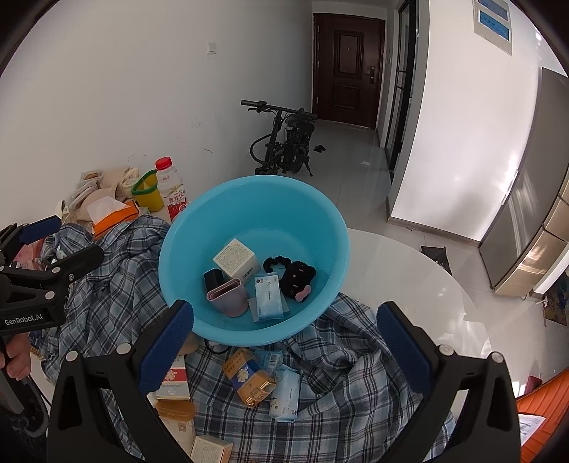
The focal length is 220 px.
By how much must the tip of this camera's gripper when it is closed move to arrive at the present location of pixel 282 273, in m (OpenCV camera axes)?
(-0.004, 0.028, 0.278)

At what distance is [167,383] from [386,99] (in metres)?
3.615

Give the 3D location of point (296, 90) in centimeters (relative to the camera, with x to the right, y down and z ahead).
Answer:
(18.5, -206.4, 254.5)

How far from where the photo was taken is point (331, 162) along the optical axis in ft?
7.865

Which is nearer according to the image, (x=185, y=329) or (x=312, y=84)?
(x=185, y=329)

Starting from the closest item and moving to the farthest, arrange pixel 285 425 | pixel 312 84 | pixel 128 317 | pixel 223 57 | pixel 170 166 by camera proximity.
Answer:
1. pixel 285 425
2. pixel 128 317
3. pixel 170 166
4. pixel 223 57
5. pixel 312 84

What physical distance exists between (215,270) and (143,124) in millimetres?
810

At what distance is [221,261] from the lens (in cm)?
37.6

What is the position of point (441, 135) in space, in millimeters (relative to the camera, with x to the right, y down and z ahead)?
(1023, -669, 1018)

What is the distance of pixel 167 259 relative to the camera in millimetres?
323

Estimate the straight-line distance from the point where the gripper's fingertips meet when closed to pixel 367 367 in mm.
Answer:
238

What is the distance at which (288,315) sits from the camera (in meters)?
0.350

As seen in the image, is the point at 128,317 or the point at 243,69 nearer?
the point at 128,317

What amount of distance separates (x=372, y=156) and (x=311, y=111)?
1.719 m

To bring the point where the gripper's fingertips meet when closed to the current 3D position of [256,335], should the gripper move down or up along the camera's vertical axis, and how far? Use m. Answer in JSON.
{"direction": "down", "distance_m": 0.078}

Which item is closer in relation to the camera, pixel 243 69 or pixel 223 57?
pixel 223 57

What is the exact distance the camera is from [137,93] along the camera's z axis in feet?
2.011

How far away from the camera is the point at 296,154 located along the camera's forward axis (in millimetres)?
1821

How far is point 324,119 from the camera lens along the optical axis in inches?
142.87

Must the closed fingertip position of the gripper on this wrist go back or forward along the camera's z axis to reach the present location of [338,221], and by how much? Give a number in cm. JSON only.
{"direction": "forward", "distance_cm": 20.1}

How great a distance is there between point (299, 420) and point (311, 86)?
4.161 meters

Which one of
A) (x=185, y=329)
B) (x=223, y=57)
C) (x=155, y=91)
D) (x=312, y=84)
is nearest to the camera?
(x=185, y=329)

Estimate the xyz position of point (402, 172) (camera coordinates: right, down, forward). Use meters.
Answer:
(0.875, -0.494, 1.392)

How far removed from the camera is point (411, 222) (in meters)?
1.566

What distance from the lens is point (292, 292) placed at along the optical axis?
0.362 metres

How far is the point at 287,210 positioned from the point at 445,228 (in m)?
1.716

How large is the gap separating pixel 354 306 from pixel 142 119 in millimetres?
1034
